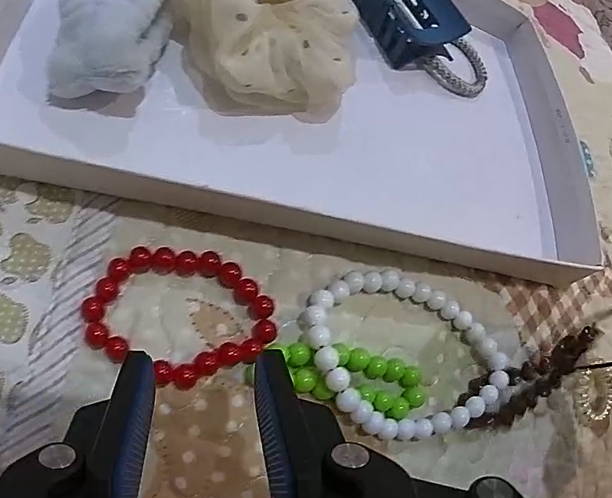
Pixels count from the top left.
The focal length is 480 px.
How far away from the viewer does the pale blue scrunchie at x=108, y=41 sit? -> 0.165 m
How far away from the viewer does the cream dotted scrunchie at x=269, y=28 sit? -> 0.204 m
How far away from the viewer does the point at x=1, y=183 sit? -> 0.168 m
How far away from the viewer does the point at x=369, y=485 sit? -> 0.073 m
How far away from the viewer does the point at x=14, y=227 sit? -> 0.165 m
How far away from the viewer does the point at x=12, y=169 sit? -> 0.160 m
